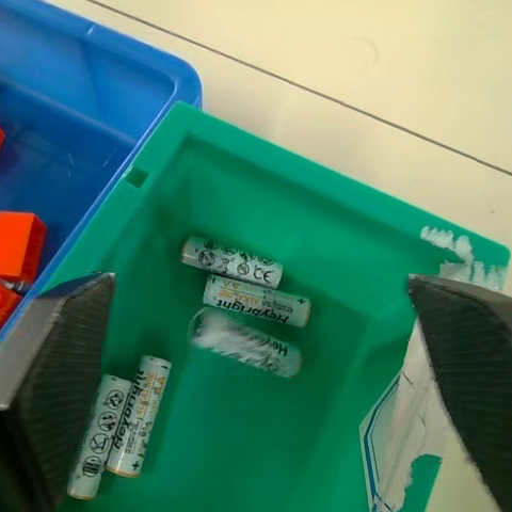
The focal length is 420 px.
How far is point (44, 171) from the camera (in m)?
0.23
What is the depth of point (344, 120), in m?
0.26
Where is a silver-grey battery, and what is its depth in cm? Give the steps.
Pixel: (217, 333)
Edge pixels: (191, 323), (301, 362)
Apparent span = √((301 − 191)² + (362 − 323)²) = 117 px
Actual span ≈ 5.7 cm
Distance = focal length × actual span / apparent span = 420 × 5.7 / 117 = 20.5 cm
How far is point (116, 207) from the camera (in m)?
0.15
